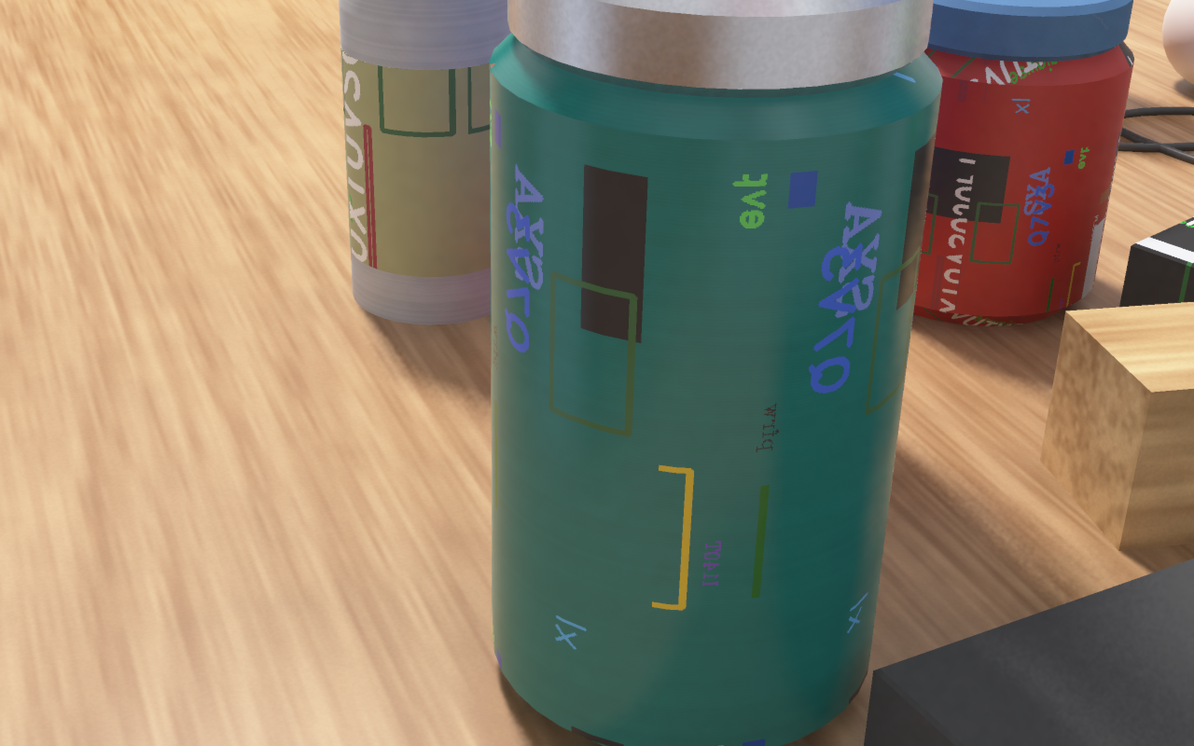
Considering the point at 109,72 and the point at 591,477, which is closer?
the point at 591,477

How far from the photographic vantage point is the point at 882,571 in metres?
0.370

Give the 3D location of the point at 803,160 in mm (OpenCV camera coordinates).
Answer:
(31, -32, 252)

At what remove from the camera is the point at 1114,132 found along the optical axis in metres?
0.465

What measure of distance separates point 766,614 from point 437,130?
0.204m

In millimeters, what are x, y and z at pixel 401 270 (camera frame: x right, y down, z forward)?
(-55, -29, 468)

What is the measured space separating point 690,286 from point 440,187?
0.680 feet

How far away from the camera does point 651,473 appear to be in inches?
10.89

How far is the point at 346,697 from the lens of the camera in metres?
0.326

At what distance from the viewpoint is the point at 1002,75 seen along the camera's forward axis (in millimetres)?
444

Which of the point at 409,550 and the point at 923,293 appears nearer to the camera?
the point at 409,550

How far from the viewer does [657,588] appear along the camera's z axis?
287 millimetres

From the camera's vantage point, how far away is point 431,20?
0.434 metres

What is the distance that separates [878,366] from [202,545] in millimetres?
169

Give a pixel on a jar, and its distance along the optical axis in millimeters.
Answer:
(1020,155), 452 millimeters

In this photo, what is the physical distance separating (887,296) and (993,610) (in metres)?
0.111

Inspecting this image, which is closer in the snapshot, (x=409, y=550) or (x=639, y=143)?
(x=639, y=143)

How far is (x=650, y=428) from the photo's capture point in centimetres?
27.3
